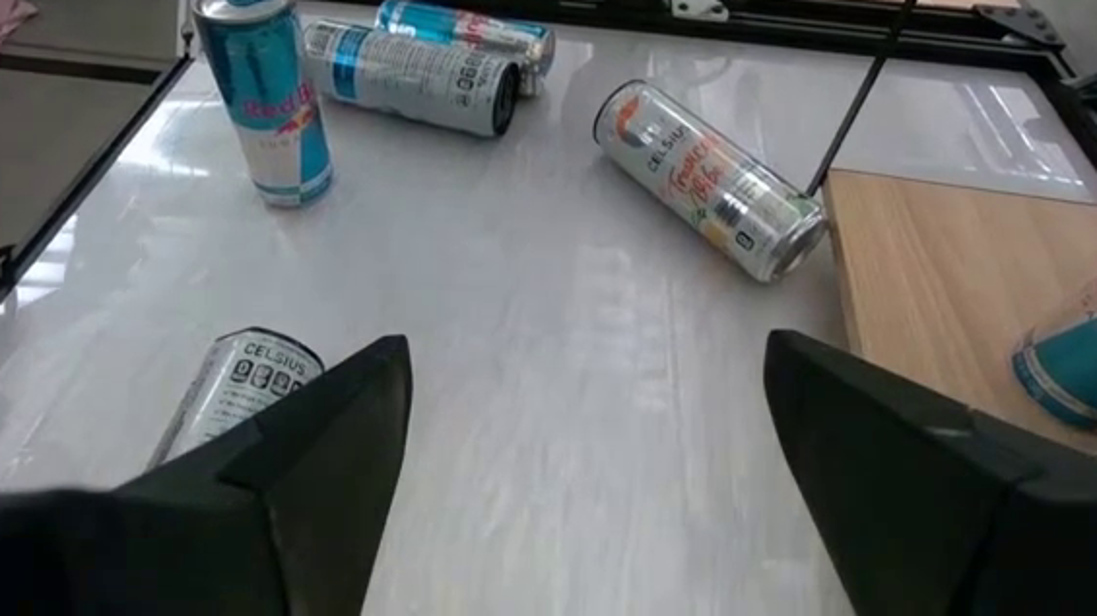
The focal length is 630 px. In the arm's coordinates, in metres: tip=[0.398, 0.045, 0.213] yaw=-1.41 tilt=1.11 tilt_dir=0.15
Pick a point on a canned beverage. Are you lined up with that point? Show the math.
Canned beverage: at (752, 214)
Where the gripper would land, going straight down: below the picture
Gap right in the picture ~ 0.123 m
Gap up in the picture ~ 0.207 m
Picture right, in the arm's axes = (cos(yaw), sin(yaw)) = (cos(-1.41), sin(-1.41)) = (0.160, -0.987)
Picture up, in the arm's axes = (-sin(yaw), cos(yaw)) = (0.987, 0.160)
Move = gap right * picture right + gap up * picture up = 0.123 * (0.160, -0.987) + 0.207 * (0.987, 0.160) = (0.224, -0.088) m
New position = tip + move = (0.398, 0.045) + (0.224, -0.088) = (0.622, -0.043) m
Length of the move = sqrt(0.224**2 + (-0.088)**2) = 0.241 m
Lined up (within 0.02 m)? 0.241 >= 0.02, so no
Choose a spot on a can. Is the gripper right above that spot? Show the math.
Can: at (243, 0)
Where the gripper would land, going straight down: below the picture
Gap right in the picture ~ -0.159 m
Gap up in the picture ~ 0.262 m
Picture right, in the arm's axes = (cos(yaw), sin(yaw)) = (cos(-1.41), sin(-1.41)) = (0.160, -0.987)
Picture up, in the arm's axes = (-sin(yaw), cos(yaw)) = (0.987, 0.160)
Move = gap right * picture right + gap up * picture up = -0.159 * (0.160, -0.987) + 0.262 * (0.987, 0.160) = (0.233, 0.199) m
New position = tip + move = (0.398, 0.045) + (0.233, 0.199) = (0.631, 0.244) m
Length of the move = sqrt(0.233**2 + 0.199**2) = 0.306 m
Lined up (within 0.02 m)? 0.306 >= 0.02, so no
